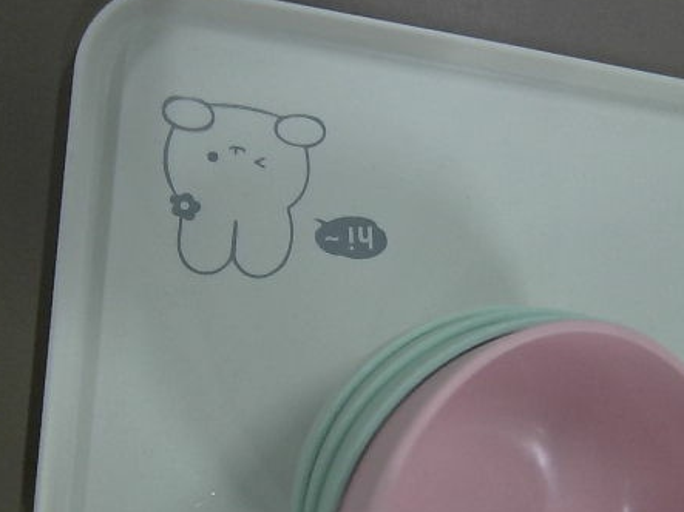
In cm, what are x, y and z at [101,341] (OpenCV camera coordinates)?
(-8.5, 3.0, 25.4)

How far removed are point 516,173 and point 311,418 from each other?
128 millimetres

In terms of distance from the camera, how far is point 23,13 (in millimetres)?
250

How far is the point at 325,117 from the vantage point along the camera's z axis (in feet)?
0.898

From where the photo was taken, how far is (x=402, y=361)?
0.234 m

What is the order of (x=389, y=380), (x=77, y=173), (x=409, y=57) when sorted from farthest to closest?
(x=409, y=57) → (x=77, y=173) → (x=389, y=380)

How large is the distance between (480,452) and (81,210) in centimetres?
16.1

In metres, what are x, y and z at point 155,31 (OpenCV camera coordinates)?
(-0.066, -0.079, 0.258)

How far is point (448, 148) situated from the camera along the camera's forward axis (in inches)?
11.22

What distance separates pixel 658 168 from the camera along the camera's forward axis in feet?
1.008

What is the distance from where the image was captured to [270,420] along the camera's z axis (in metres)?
0.268

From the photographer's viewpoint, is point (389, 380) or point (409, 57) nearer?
point (389, 380)

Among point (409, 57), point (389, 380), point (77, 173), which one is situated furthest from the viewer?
point (409, 57)

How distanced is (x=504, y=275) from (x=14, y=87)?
193 millimetres

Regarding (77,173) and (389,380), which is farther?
(77,173)

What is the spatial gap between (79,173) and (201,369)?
0.266ft

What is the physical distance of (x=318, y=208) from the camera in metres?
0.273

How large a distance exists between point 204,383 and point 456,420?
0.092 metres

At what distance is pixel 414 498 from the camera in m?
0.233

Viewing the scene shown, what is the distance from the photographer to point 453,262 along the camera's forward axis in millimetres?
285

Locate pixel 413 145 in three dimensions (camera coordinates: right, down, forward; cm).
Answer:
(2.8, -4.3, 28.2)

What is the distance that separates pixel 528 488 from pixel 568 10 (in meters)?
0.192

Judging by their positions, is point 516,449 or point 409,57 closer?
point 516,449
